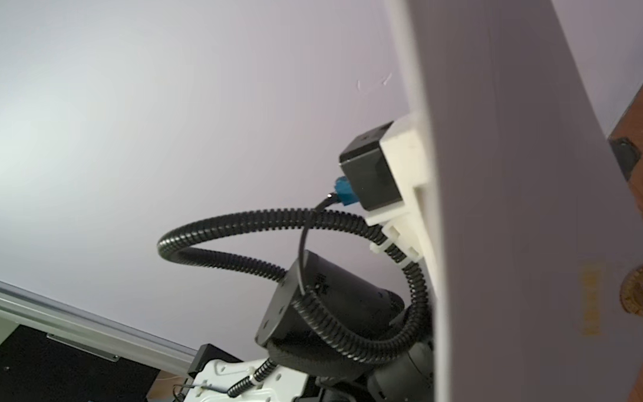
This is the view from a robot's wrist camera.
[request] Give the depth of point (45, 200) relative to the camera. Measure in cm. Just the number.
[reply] 70
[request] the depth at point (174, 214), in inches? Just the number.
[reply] 27
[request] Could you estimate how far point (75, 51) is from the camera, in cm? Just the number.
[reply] 64
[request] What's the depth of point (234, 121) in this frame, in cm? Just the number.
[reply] 65
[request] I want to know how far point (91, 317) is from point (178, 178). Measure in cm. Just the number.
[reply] 27
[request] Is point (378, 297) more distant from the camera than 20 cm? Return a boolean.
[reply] True
